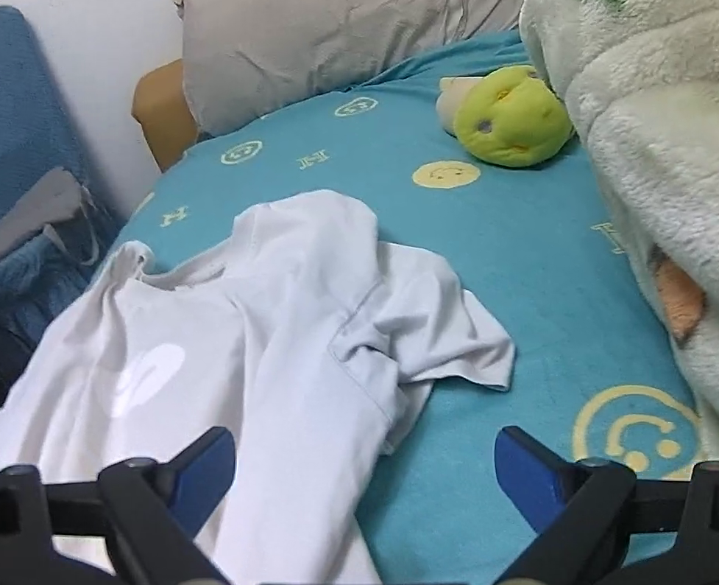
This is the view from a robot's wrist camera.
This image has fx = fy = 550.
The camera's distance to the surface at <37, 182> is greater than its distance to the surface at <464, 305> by 31.7 inches.
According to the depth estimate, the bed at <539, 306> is 13.4 inches from the camera.
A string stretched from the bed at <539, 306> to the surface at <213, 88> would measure 33.0 inches.
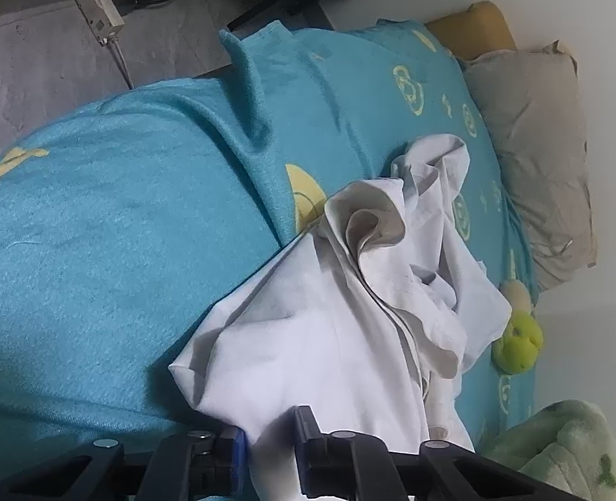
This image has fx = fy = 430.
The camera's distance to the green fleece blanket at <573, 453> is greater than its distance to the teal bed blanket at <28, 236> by 11.3 inches.
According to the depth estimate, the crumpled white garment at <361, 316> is 8.3 inches from the camera.
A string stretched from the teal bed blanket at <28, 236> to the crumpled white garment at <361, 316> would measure 6.1 inches.
